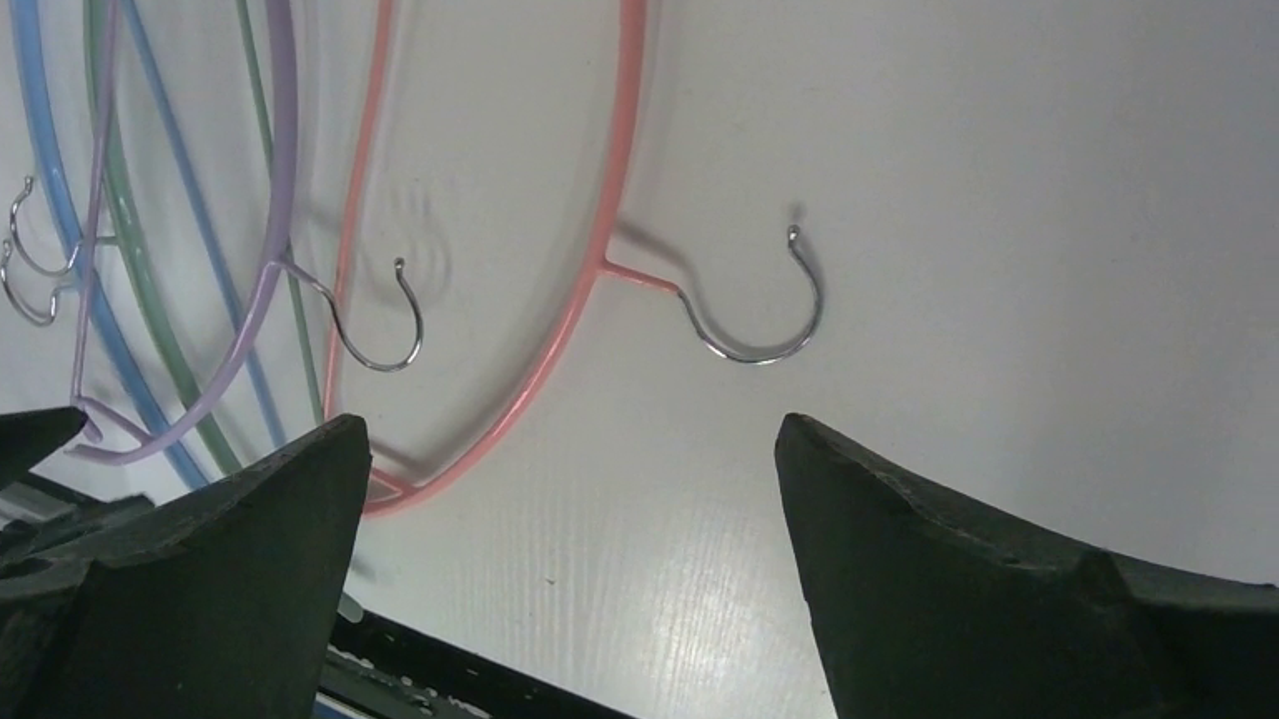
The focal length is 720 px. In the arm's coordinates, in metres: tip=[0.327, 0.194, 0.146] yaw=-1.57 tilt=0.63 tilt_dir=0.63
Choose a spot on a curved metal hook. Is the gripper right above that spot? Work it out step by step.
Curved metal hook: at (717, 348)
Where the gripper would land: (718, 262)
Gap right in the image: about 0.003 m
Gap up in the image: about -0.033 m
Image right, in the arm's axes = (cos(yaw), sin(yaw)) = (cos(-1.57), sin(-1.57)) = (0.001, -1.000)
Image up, in the arm's axes = (-sin(yaw), cos(yaw)) = (1.000, 0.001)
Move = gap right * image right + gap up * image up = 0.003 * (0.001, -1.000) + (-0.033) * (1.000, 0.001) = (-0.033, -0.003) m
Target = tip + move = (0.327, 0.194) + (-0.033, -0.003) = (0.294, 0.191) m
Length of the move = sqrt((-0.033)^2 + (-0.003)^2) = 0.033 m
Lined up (within 0.02 m)? 0.033 >= 0.02, so no
